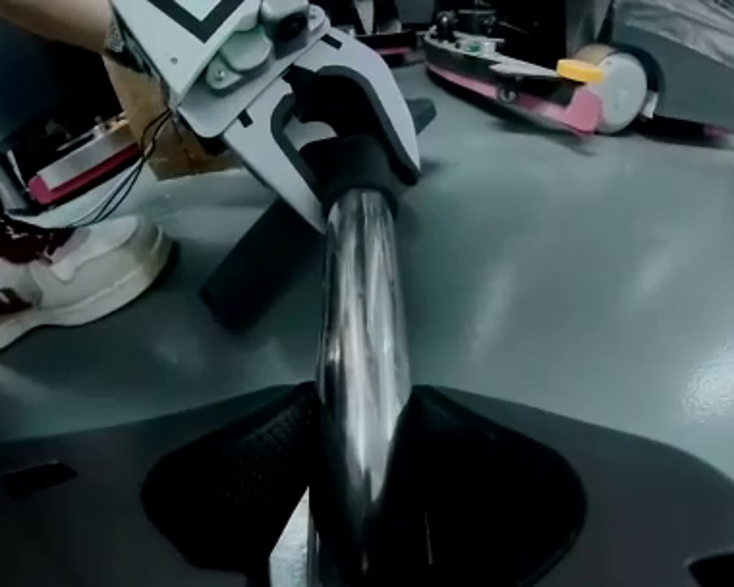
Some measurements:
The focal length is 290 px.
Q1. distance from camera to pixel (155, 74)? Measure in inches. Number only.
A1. 4.0

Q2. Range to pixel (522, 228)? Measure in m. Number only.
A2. 0.240

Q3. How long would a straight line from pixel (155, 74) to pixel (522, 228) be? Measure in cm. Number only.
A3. 28.9

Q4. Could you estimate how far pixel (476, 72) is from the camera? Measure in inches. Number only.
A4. 14.9

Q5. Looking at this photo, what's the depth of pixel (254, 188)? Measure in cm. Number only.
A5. 31.5

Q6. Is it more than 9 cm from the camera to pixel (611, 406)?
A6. yes

